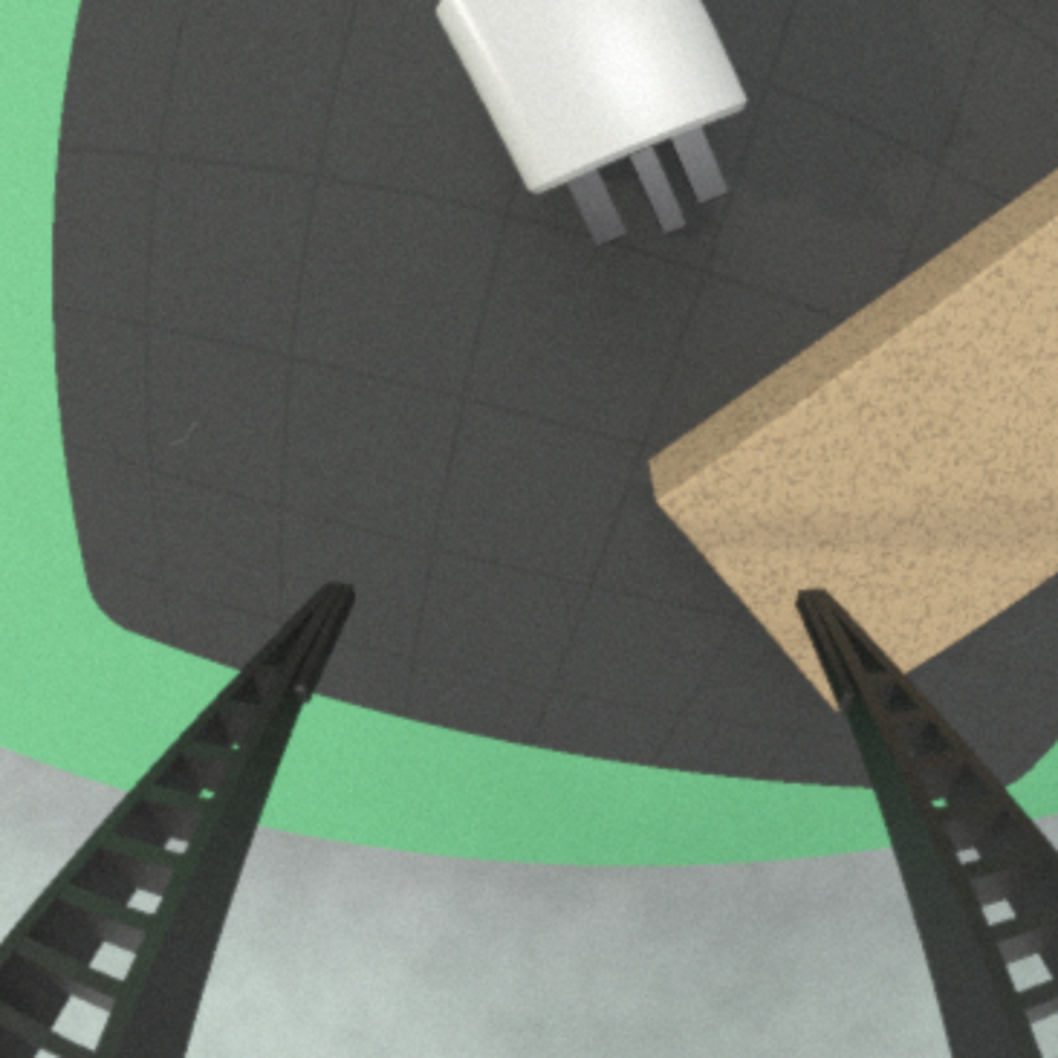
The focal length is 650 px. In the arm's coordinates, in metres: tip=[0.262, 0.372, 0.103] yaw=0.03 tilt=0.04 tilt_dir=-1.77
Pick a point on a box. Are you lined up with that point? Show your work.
Box: pixel (984, 406)
Spot straight below the gripper: (578, 495)
Error right in the image ~ 0.092 m
Error up in the image ~ 0.037 m
Image right, in the arm's axes = (cos(yaw), sin(yaw)) = (cos(0.03), sin(0.03)) = (1.000, 0.030)
Image up, in the arm's axes = (-sin(yaw), cos(yaw)) = (-0.030, 1.000)
Move = error right * image right + error up * image up = 0.092 * (1.000, 0.030) + 0.037 * (-0.030, 1.000) = (0.091, 0.040) m
Goal = tip + move = (0.262, 0.372) + (0.091, 0.040) = (0.353, 0.412) m
Length of the move = sqrt(0.091**2 + 0.040**2) = 0.099 m
Lined up (within 0.02 m)? 0.099 >= 0.02, so no
